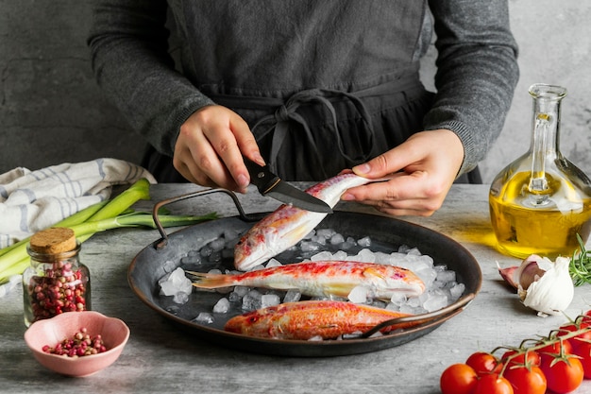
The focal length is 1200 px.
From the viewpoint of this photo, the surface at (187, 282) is 117.4cm away.
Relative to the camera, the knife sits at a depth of 123.7cm.
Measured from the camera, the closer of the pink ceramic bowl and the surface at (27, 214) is the pink ceramic bowl.
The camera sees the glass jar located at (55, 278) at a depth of 109.5cm.
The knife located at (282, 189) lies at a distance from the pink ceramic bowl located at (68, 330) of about 28.6cm.
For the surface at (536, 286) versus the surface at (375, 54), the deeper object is the surface at (375, 54).
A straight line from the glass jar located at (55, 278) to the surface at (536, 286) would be 44.9cm long.
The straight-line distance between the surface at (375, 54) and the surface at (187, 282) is 49.7cm.
